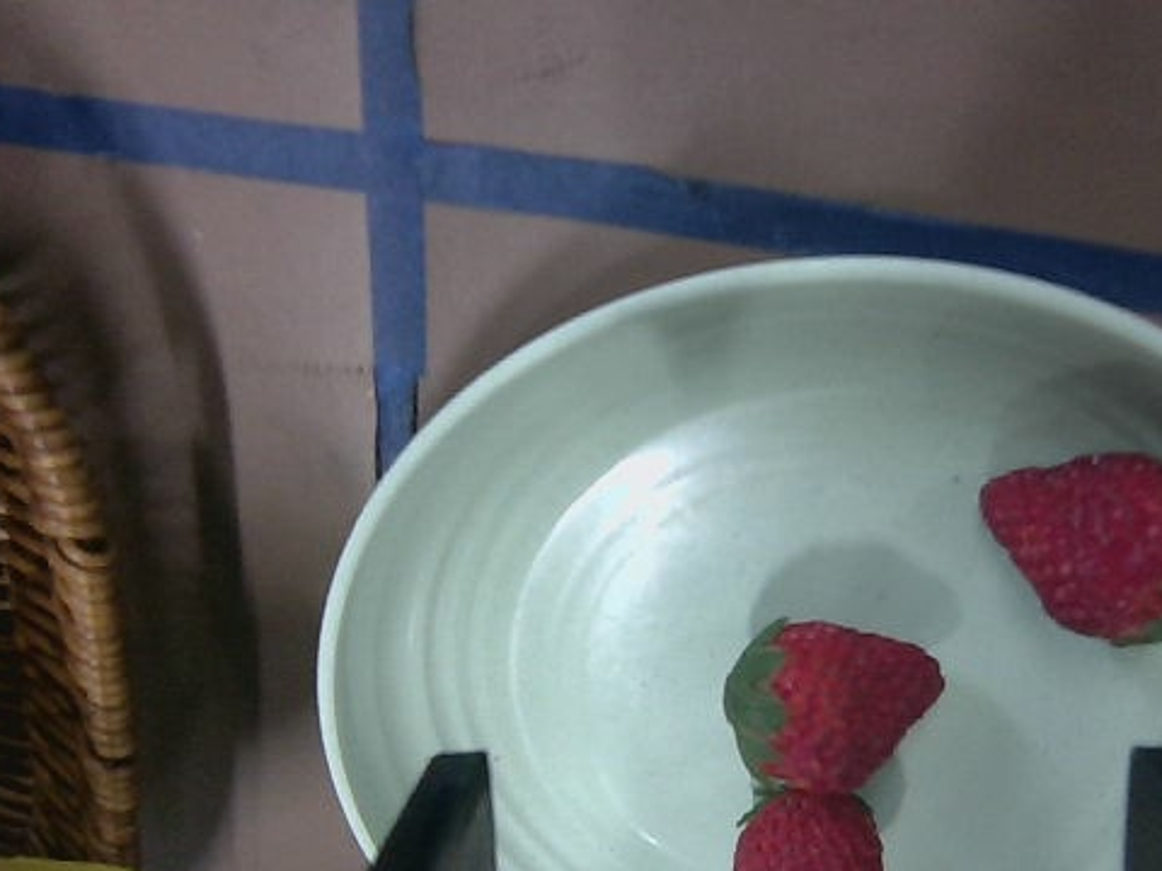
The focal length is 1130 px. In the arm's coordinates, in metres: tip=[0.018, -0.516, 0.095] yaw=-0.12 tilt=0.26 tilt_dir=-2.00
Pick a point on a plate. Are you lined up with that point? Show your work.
Plate: at (737, 448)
Spot straight below the gripper: (818, 574)
Offset right in the image ≈ -0.014 m
Offset up in the image ≈ 0.026 m
Image right, in the arm's axes = (cos(yaw), sin(yaw)) = (cos(-0.12), sin(-0.12)) = (0.993, -0.120)
Image up, in the arm's axes = (-sin(yaw), cos(yaw)) = (0.120, 0.993)
Move = offset right × image right + offset up × image up = -0.014 × (0.993, -0.120) + 0.026 × (0.120, 0.993) = (-0.011, 0.027) m
Goal = tip + move = (0.018, -0.516) + (-0.011, 0.027) = (0.007, -0.489) m
Length of the move = √((-0.011)² + 0.027²) = 0.029 m
Lined up (within 0.02 m)? 0.029 ≥ 0.02, so no
